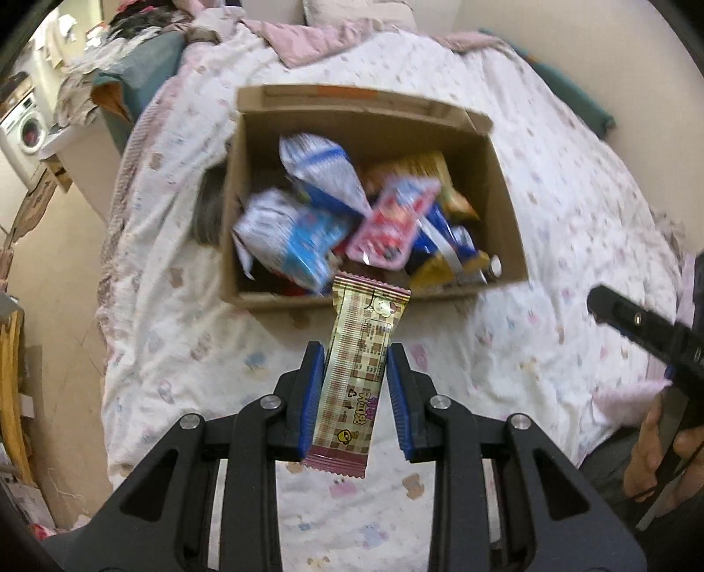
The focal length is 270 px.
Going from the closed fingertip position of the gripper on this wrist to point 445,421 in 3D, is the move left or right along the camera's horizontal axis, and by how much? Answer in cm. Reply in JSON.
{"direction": "right", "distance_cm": 2.7}

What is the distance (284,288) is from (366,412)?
0.16 meters

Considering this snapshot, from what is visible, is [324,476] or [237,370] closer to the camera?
[324,476]

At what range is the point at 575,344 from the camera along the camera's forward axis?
283mm

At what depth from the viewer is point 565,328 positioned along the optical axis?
0.966 ft

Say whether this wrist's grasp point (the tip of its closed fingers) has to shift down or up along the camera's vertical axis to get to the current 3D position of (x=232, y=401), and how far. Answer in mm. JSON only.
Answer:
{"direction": "down", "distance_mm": 75}

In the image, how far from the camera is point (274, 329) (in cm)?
25.8

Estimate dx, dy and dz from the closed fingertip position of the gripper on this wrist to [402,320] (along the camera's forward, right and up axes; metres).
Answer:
(0.152, 0.052, -0.006)

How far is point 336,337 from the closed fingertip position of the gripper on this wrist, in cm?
1.6

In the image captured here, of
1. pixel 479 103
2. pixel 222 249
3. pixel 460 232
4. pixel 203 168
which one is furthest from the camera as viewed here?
pixel 479 103

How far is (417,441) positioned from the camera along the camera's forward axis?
0.07 metres

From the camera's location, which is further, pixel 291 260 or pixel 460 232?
pixel 460 232

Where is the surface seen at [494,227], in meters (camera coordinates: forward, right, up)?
(0.280, 0.163, 0.063)

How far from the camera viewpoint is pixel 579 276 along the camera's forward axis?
336mm

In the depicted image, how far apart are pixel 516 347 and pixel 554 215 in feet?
0.92

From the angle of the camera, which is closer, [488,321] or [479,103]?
[488,321]

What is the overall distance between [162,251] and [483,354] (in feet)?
1.34

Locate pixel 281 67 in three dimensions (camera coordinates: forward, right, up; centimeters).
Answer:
(54.3, -19.5, 58.0)

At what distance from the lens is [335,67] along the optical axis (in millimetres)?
536

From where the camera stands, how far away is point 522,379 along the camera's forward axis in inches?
10.23

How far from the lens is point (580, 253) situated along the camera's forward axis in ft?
1.19

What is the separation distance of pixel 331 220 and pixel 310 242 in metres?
0.04

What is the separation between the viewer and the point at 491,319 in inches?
11.62

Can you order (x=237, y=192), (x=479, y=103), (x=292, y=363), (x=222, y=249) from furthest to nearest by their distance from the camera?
(x=479, y=103), (x=292, y=363), (x=237, y=192), (x=222, y=249)

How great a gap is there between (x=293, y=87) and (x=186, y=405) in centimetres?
44.5

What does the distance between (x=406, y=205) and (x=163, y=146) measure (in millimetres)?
366

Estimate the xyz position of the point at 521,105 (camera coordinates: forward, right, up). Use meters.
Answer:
(0.604, 0.535, 0.564)
